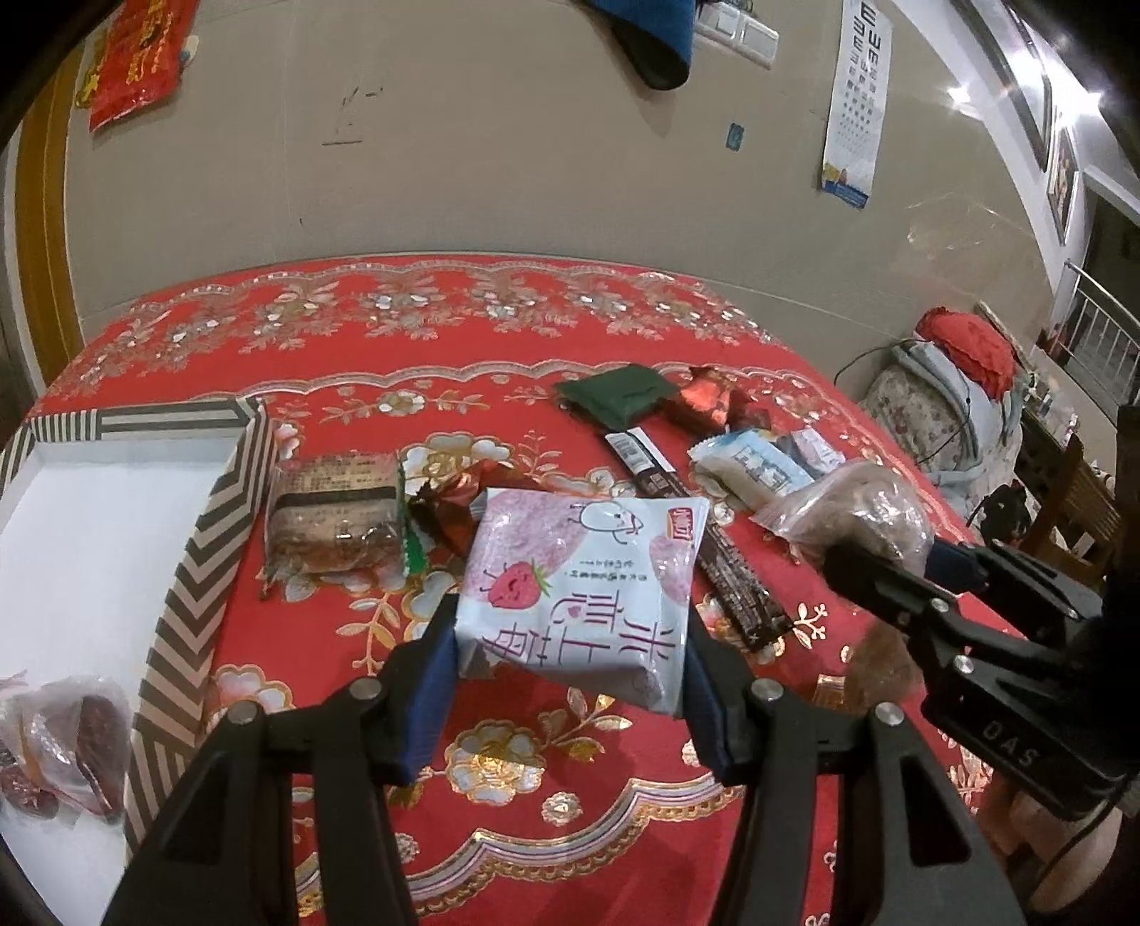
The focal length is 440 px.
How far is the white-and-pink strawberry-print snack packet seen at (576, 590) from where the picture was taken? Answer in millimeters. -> About 104 mm.
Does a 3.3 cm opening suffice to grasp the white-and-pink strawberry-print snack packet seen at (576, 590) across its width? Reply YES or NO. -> NO.
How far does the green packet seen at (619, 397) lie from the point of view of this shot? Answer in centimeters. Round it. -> About 27 cm.
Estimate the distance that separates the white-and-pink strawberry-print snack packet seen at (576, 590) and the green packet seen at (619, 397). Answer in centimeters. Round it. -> About 19 cm.
